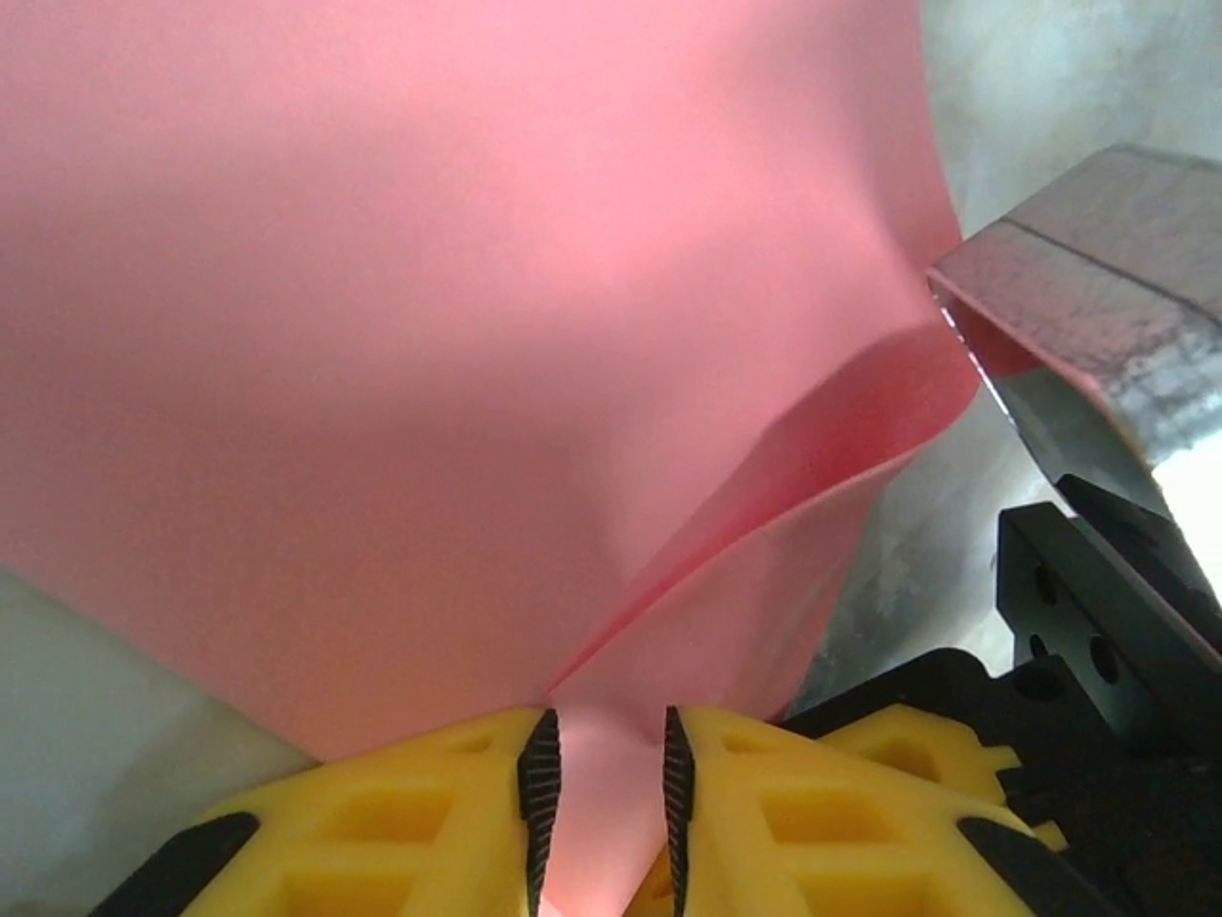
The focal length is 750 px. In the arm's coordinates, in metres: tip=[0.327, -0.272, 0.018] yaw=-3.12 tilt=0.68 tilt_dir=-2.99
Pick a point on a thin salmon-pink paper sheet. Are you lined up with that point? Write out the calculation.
Thin salmon-pink paper sheet: pixel (478, 358)
Where the gripper would land if lowered vertically: (584, 721)
Gap right in the picture ≈ -0.013 m
Gap up in the picture ≈ 0.049 m
Picture right, in the arm's axes = (cos(yaw), sin(yaw)) = (cos(-3.12), sin(-3.12)) = (-1.000, -0.022)
Picture up, in the arm's axes = (-sin(yaw), cos(yaw)) = (0.022, -1.000)
Move = gap right × picture right + gap up × picture up = -0.013 × (-1.000, -0.022) + 0.049 × (0.022, -1.000) = (0.014, -0.049) m
Goal = tip + move = (0.327, -0.272) + (0.014, -0.049) = (0.341, -0.321) m
Distance to move = √(0.014² + (-0.049)²) = 0.051 m
Lined up (within 0.02 m)? 0.051 ≥ 0.02, so no
